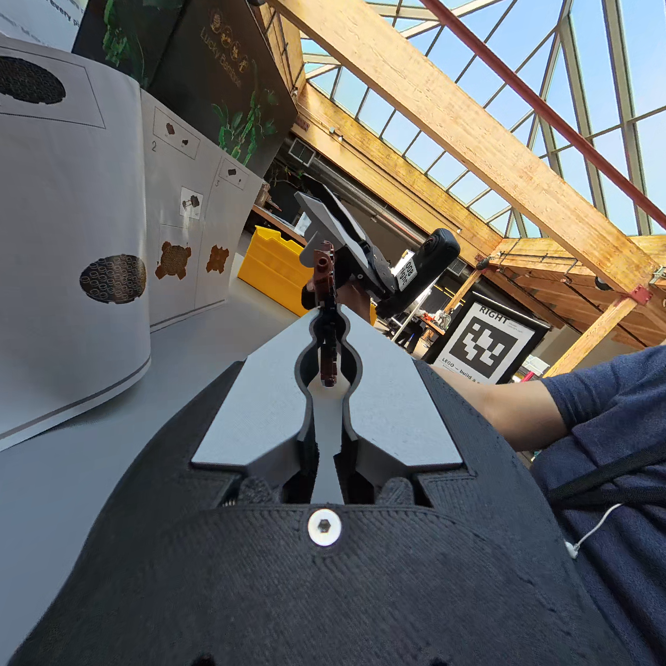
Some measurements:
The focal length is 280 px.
Please tell me the depth of point (569,47) as seen from the camera.
Answer:
Approximately 13.5 feet.
Please tell me the depth of point (597,19) as seen from the camera.
Answer:
Approximately 12.1 feet.
Please tell me the depth of point (513,6) as seen from the camera.
Answer:
Approximately 13.3 feet.
Please tell me the depth of point (476,24) as seen from the camera.
Answer:
Approximately 13.9 feet.
Please tell me the depth of point (653,222) as seen from the camera.
Answer:
Approximately 14.8 feet.
Please tell me the depth of point (518,15) as seen from the camera.
Answer:
Approximately 13.4 feet.
Estimate the distance that separates point (597,19) and point (518,15).
Answer:
Approximately 3.3 feet.
